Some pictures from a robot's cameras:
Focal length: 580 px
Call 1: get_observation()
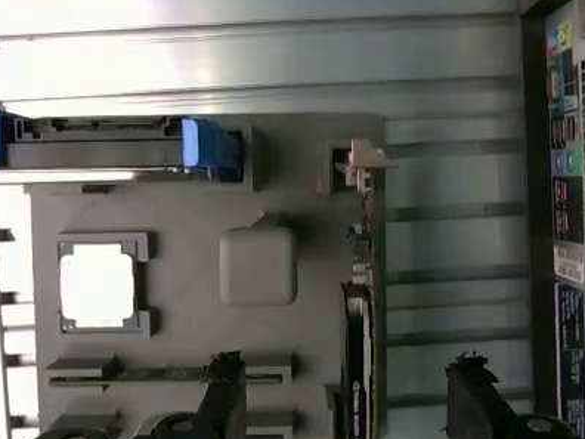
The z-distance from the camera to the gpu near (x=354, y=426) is 29 centimetres.
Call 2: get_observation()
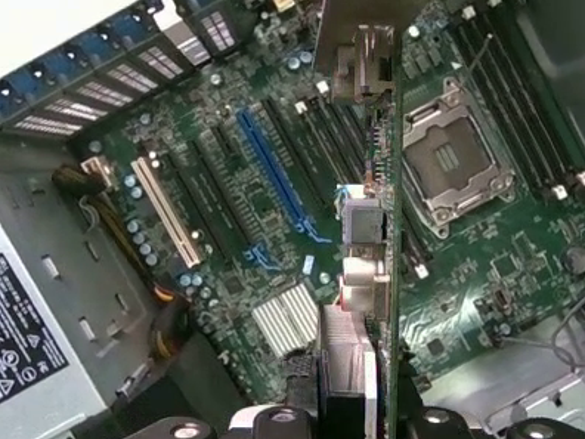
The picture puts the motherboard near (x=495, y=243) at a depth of 43 centimetres.
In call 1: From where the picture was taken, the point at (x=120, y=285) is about 35 centimetres away.
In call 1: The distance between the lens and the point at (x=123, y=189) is 36 centimetres.
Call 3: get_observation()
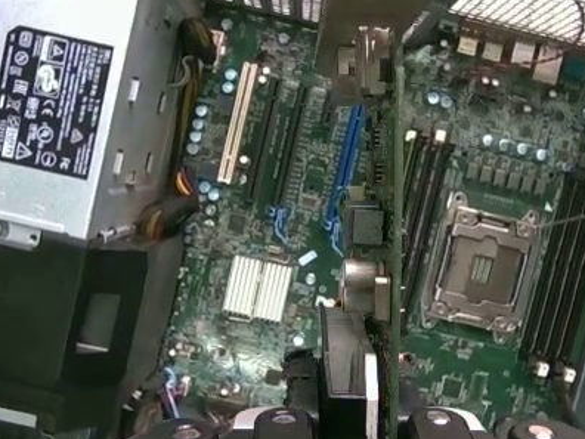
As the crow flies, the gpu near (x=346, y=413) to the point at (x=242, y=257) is 31 centimetres.
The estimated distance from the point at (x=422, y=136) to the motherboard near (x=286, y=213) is 11 centimetres.
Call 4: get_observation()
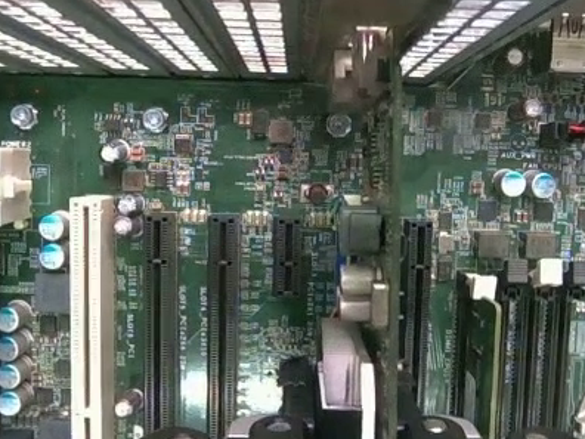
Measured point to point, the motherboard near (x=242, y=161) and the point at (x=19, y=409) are 11 centimetres apart.
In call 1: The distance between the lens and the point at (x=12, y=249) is 37 centimetres.
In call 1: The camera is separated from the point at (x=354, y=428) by 29 centimetres.
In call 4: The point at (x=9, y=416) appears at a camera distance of 19 centimetres.
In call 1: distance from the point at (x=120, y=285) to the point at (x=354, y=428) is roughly 16 centimetres
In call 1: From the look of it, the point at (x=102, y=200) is 36 centimetres from the camera.
